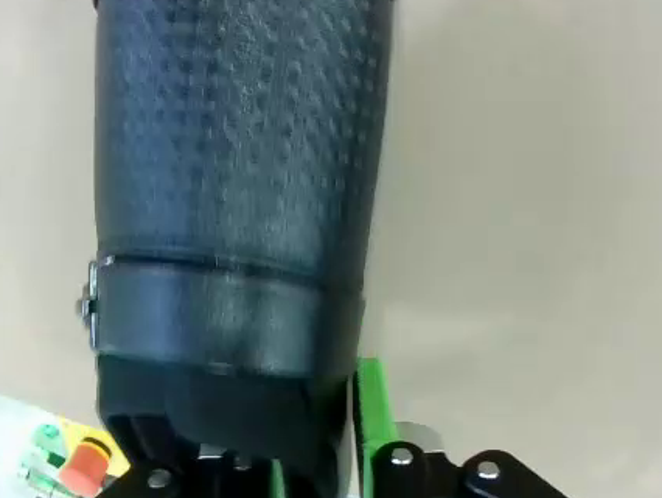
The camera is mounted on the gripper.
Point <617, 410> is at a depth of 227 millimetres.
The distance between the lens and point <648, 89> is 155 millimetres.
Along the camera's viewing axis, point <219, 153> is 111 millimetres out.
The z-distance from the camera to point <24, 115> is 195 millimetres.
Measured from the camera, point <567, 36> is 152 millimetres away.
